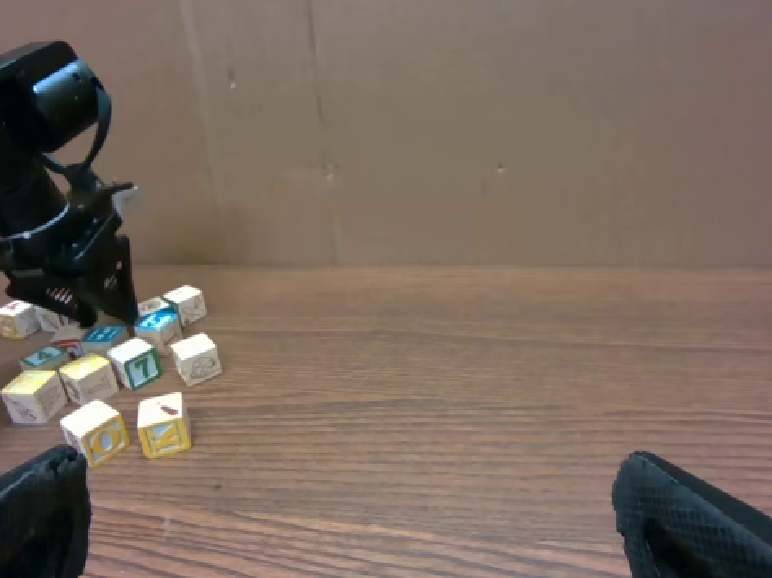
- What's the sideways direction that gets the gripper in line with the yellow-faced cube near (163, 424)?
= left
- is the blue-faced cube near (134, 355) too far away for the fingertips if they can only reach 84 centimetres? (yes/no)
= no
- Give the sideways direction in the photo in which the butterfly cube near (196, 357) must be moved to align with the gripper.
= right
- Hey, if I nudge the gripper 64 centimetres forward, are the fingertips going to end up past the butterfly cube near (196, 357)? (yes/no)
= yes
